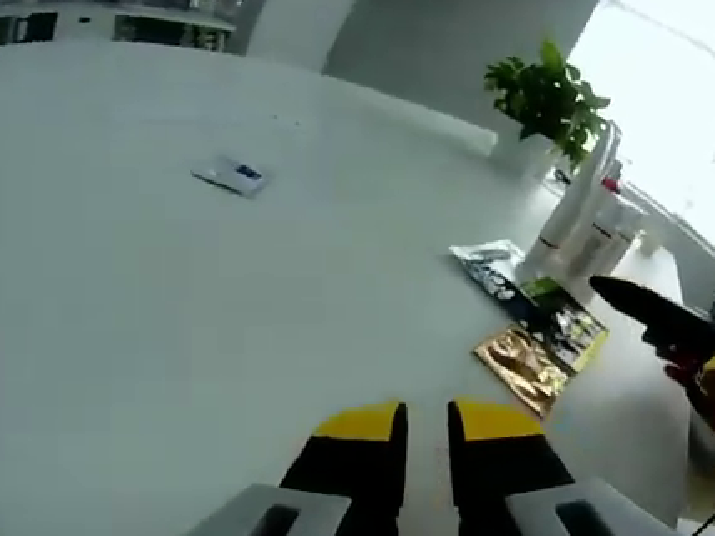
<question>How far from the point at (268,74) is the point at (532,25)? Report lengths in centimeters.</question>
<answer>around 215.0 cm</answer>
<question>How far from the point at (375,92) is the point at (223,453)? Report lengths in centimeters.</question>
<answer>around 121.9 cm</answer>
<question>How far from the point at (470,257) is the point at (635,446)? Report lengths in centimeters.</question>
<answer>around 22.5 cm</answer>
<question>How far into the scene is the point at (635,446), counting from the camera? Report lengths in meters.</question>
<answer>around 0.177 m</answer>
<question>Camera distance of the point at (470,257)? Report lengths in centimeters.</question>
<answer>around 31.9 cm</answer>
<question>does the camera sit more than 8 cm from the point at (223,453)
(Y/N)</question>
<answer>Y</answer>
